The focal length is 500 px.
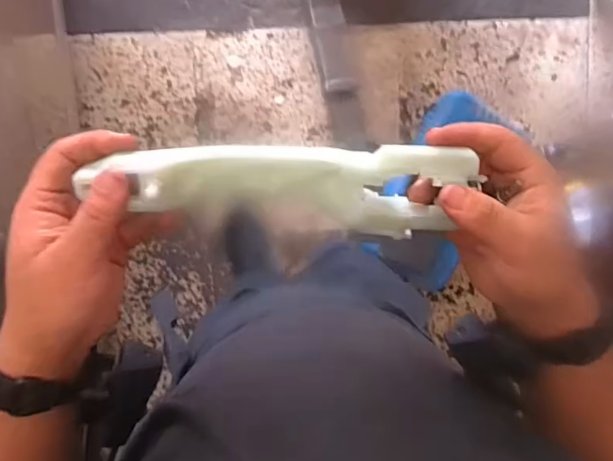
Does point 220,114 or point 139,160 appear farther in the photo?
point 220,114

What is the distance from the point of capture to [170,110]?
56.77 inches

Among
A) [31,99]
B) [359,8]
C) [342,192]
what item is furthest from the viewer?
[359,8]

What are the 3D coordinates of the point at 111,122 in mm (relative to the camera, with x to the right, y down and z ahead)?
(-554, -306, 1431)

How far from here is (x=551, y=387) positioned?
364mm

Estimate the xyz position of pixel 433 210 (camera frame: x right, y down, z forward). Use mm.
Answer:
(81, -13, 319)

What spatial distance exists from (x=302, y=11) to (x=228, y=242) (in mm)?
694

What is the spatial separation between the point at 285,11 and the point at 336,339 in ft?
3.885

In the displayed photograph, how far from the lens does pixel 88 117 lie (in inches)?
55.89

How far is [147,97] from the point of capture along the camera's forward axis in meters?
1.424

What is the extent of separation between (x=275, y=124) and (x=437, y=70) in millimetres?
505

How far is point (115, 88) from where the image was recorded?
1.417m

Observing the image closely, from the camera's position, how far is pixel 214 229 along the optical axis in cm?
149.8

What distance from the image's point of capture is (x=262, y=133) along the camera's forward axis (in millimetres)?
1475

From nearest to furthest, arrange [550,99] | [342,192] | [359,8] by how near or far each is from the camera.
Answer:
1. [342,192]
2. [359,8]
3. [550,99]

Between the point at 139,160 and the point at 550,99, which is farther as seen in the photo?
the point at 550,99

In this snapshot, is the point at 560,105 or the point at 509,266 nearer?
the point at 509,266

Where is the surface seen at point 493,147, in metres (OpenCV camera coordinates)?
(0.118, -0.052, 0.316)

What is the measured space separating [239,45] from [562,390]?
4.267 ft

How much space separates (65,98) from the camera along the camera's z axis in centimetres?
117.4

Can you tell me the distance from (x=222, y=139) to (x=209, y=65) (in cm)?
20.8

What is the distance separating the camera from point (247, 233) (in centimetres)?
151.0

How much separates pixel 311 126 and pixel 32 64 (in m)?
0.735
